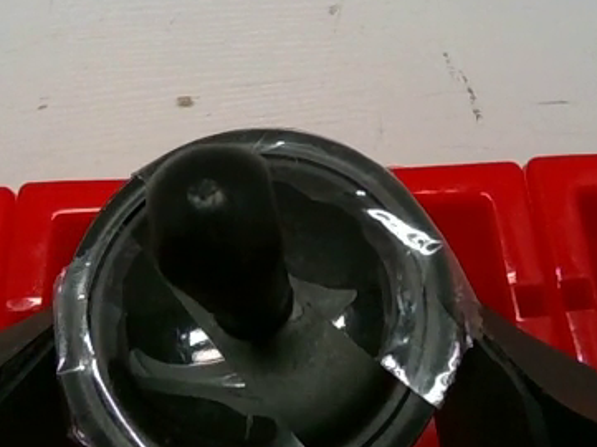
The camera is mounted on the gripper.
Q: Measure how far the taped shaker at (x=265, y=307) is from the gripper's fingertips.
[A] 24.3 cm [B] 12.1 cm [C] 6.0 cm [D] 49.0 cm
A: C
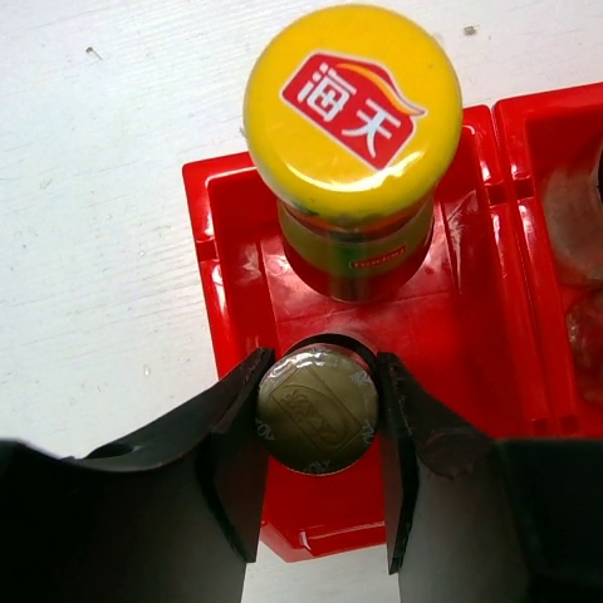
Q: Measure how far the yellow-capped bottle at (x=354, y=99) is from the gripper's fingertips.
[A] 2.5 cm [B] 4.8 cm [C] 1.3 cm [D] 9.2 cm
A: D
